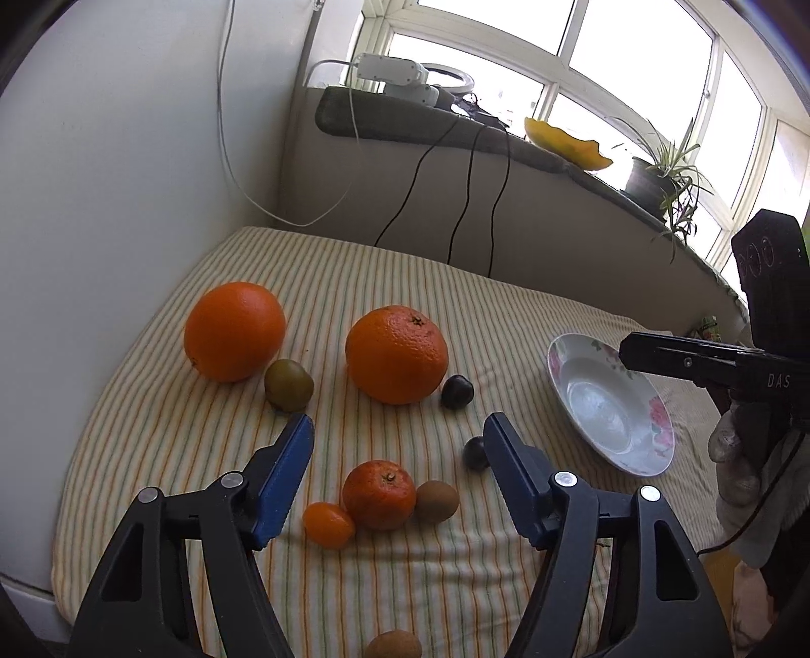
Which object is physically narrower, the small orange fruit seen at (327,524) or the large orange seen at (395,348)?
the small orange fruit
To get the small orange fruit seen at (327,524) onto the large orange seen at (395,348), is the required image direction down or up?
up
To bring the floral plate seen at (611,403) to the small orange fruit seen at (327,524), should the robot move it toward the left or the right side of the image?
left
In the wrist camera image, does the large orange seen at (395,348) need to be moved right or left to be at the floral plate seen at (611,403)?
right
